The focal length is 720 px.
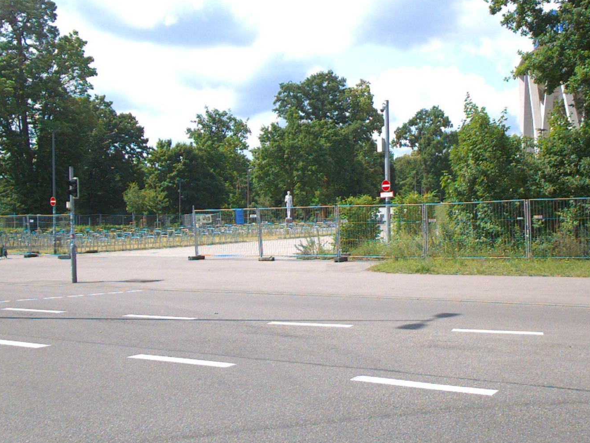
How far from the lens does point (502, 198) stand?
24.8 m

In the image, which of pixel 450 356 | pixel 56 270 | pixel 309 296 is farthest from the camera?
pixel 56 270

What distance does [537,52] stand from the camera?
23.6m

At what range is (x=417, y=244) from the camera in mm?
25763

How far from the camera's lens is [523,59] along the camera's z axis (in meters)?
23.0

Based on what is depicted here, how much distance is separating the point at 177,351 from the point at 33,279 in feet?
55.5

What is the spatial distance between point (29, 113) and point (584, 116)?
167ft

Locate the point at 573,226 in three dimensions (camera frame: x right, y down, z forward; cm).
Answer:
(908, 15, 2302)

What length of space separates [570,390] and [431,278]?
13040mm

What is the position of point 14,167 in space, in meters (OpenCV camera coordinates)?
(-26.03, -4.81, 67.58)

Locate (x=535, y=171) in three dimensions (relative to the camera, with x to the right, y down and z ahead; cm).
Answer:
(846, -169, 2481)

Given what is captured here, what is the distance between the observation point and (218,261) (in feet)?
93.7

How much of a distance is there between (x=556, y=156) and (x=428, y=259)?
6.68 m

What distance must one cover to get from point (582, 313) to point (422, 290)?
481cm

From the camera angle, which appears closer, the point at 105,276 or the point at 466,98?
the point at 105,276

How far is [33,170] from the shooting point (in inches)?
2669

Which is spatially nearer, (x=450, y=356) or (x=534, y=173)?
(x=450, y=356)

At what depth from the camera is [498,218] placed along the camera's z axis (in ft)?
79.5

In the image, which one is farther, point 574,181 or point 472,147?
point 472,147

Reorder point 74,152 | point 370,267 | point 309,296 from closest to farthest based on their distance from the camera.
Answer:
point 309,296, point 370,267, point 74,152

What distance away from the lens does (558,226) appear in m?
22.6

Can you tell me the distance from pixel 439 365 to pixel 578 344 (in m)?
2.52

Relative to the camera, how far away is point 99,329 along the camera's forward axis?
11170mm
